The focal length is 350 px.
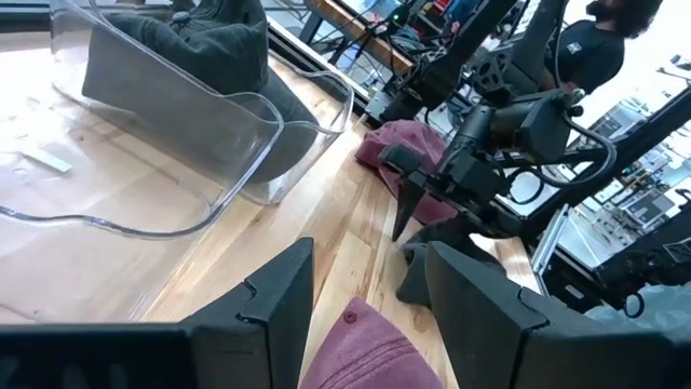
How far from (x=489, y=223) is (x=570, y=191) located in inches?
15.25

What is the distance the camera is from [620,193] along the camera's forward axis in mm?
3284

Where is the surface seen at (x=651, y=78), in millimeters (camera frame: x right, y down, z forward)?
(2691, -1061, 3068)

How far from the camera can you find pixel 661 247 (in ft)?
2.35

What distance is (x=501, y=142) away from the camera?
1.274 ft

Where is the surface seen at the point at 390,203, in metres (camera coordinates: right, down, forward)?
(0.061, 0.008, 0.504)

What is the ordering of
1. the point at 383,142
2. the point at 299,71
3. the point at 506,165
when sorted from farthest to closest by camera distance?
the point at 299,71 → the point at 383,142 → the point at 506,165

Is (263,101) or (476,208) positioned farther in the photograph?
(476,208)

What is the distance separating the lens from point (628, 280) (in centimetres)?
75.2

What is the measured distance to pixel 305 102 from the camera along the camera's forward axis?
58.8 cm

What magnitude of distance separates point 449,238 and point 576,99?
199 millimetres

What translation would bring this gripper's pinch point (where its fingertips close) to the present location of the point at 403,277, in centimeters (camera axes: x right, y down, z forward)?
(5.2, 7.0, 28.6)

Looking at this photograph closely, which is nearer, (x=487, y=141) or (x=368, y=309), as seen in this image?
(x=368, y=309)

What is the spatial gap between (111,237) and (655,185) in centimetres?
413.4

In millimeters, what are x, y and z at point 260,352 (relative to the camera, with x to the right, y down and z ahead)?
(-15, 26, 58)

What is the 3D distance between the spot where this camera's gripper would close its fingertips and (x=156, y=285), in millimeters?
187

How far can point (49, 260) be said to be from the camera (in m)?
0.20

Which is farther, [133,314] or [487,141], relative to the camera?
[487,141]

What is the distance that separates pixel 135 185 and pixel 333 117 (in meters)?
0.39

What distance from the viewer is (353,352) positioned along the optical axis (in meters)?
0.21

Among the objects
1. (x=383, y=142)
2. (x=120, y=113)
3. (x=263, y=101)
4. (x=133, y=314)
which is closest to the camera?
(x=133, y=314)

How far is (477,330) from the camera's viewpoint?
7.4 cm

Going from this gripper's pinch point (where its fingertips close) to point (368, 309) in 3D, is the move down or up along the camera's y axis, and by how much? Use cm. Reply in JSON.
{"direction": "down", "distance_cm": 5.8}

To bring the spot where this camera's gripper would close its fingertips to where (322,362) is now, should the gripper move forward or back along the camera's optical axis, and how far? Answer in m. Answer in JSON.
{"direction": "forward", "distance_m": 0.104}

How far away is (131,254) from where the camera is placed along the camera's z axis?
0.770 ft

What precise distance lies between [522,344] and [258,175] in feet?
1.00

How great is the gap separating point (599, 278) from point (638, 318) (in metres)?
0.11
